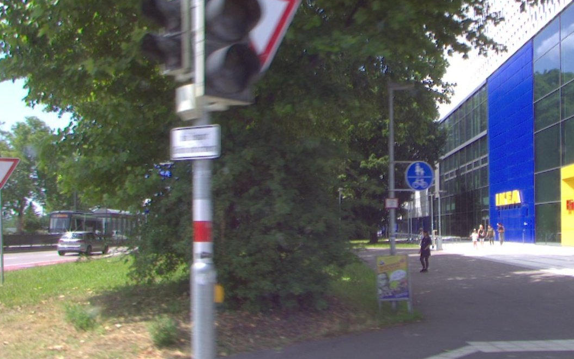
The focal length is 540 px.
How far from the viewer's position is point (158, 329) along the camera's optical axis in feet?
23.2

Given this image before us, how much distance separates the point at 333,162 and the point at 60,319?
4.79 meters

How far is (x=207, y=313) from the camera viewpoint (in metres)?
8.31

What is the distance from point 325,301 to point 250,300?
4.61 ft

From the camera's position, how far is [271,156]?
31.5ft

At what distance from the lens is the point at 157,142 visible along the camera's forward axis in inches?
385

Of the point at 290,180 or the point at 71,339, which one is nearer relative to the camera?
the point at 71,339

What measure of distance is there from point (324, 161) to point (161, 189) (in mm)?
2754

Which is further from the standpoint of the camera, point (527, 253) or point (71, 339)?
point (527, 253)

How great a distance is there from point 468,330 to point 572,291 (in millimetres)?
6398

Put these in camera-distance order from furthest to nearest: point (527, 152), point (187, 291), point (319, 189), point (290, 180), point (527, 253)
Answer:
point (527, 152)
point (527, 253)
point (319, 189)
point (187, 291)
point (290, 180)

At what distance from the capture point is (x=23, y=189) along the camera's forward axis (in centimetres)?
8168

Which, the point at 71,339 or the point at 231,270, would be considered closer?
the point at 71,339

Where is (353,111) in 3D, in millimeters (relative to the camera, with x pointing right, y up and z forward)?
(1121, 1081, 8974)

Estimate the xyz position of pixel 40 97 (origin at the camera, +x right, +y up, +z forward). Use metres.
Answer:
(-4.59, 1.44, 11.06)

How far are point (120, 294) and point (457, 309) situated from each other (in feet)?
22.8

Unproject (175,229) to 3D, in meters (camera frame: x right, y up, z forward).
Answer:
(-1.80, -0.80, 9.13)

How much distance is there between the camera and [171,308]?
843 cm

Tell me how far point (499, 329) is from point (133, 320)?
5.84 metres

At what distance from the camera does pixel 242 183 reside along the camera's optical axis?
8.91 meters

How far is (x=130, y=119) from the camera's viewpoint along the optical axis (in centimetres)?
903

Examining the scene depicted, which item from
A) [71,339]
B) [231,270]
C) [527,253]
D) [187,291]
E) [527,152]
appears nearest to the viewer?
[71,339]

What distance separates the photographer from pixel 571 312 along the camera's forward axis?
32.5ft
